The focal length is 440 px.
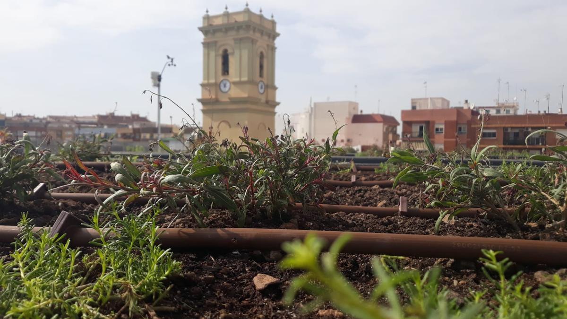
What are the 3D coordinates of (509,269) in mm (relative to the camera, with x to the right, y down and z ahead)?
(836, 405, 1619)

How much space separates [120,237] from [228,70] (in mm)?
38609

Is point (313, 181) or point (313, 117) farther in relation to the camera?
point (313, 117)

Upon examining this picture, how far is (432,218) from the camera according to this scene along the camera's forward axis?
2416 mm

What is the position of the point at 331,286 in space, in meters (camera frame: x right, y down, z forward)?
(0.06, 0.16, 0.53)

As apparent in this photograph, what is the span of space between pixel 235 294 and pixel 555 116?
4308 mm

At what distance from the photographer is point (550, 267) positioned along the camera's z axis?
1595mm

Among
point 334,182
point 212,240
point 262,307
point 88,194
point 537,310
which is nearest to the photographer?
point 537,310

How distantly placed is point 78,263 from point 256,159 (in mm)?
1020

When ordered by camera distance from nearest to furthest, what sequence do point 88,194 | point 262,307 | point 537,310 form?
point 537,310
point 262,307
point 88,194

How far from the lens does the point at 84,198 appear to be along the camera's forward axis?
2.92 m

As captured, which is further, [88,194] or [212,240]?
[88,194]

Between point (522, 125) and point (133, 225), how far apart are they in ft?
17.2

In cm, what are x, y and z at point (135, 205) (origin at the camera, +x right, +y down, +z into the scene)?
(-98, 30, 291)

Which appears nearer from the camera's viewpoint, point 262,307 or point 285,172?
point 262,307

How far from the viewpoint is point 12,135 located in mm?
4285

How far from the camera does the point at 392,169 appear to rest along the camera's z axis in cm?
515

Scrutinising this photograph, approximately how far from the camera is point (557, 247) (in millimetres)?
1562

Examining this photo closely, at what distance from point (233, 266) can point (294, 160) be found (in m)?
0.74

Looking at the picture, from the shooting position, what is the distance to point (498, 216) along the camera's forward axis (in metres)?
2.14

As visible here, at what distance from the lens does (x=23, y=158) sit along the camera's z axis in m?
2.91

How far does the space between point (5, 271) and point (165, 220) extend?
1.02 metres

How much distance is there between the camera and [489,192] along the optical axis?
204 centimetres
